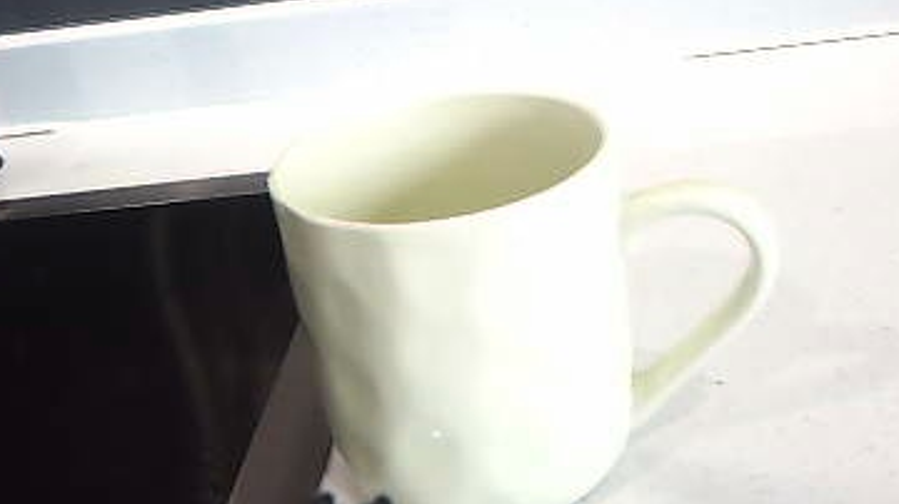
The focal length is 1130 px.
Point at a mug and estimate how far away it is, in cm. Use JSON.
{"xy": [458, 230], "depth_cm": 25.1}
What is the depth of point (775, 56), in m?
0.590
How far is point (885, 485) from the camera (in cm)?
28.4
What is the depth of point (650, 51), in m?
0.606
